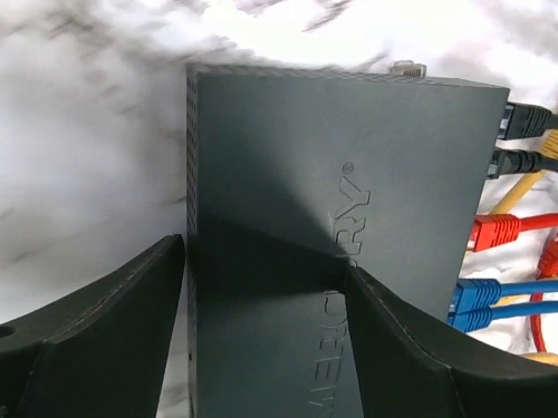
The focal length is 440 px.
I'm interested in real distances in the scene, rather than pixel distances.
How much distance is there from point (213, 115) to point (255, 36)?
0.125 feet

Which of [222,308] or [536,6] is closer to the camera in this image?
[222,308]

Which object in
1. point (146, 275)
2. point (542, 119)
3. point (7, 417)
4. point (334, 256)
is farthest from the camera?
point (542, 119)

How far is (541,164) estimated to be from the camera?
176 mm

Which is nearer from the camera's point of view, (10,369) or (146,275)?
(10,369)

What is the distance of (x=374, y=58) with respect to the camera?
15.6cm

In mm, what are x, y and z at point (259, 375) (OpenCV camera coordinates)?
(-7, 58, 151)

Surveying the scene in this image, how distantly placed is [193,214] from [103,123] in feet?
0.123

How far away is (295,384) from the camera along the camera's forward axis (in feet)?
0.517

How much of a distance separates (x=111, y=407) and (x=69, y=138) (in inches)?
2.97

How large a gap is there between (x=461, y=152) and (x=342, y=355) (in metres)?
0.083

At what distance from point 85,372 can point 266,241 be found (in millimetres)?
65

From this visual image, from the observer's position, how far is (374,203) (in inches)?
5.47

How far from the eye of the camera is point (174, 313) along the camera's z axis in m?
0.147

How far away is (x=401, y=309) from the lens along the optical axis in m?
0.102

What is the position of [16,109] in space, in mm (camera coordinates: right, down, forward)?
(-71, -27, 118)

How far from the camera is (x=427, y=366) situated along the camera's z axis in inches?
2.67

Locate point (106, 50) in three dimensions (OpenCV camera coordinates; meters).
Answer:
(-0.048, -0.044, 0.121)

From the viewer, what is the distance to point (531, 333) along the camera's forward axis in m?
0.282

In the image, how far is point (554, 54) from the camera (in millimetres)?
192

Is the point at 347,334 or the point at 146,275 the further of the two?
the point at 347,334

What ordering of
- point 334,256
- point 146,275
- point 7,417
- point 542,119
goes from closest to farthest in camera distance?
point 7,417, point 146,275, point 334,256, point 542,119
